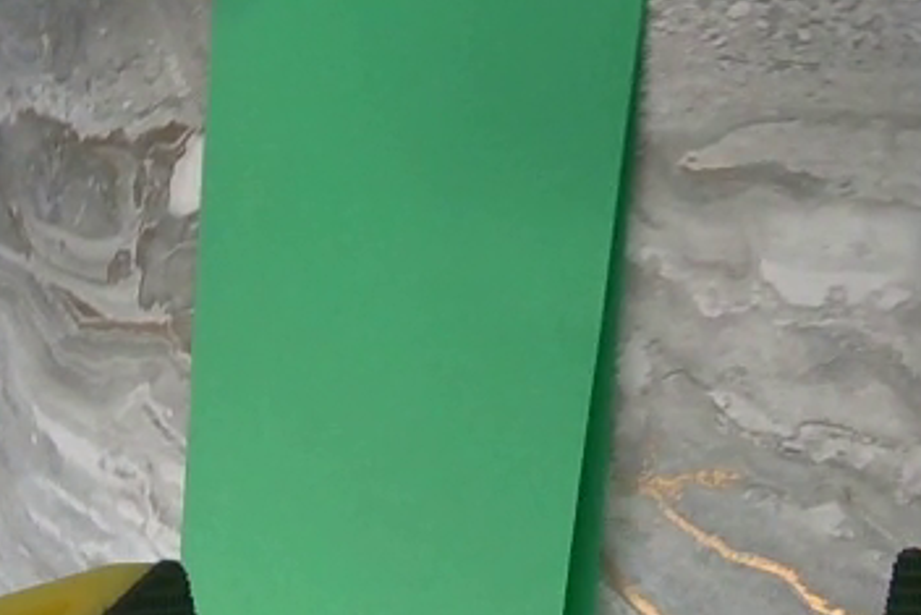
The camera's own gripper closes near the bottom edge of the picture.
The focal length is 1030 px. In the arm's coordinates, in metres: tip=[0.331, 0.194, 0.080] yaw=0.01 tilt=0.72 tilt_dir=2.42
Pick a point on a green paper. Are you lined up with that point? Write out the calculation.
Green paper: at (417, 124)
Where the gripper would land if it went straight down: (788, 463)
Offset right in the picture ≈ -0.065 m
Offset up in the picture ≈ 0.055 m
Picture right, in the arm's axes = (cos(yaw), sin(yaw)) = (cos(0.01), sin(0.01)) = (1.000, 0.010)
Picture up, in the arm's axes = (-sin(yaw), cos(yaw)) = (-0.010, 1.000)
Move = offset right × picture right + offset up × picture up = -0.065 × (1.000, 0.010) + 0.055 × (-0.010, 1.000) = (-0.066, 0.054) m
Goal = tip + move = (0.331, 0.194) + (-0.066, 0.054) = (0.265, 0.248) m
Length of the move = √((-0.066)² + 0.054²) = 0.085 m
Lined up (within 0.02 m)? 0.085 ≥ 0.02, so no
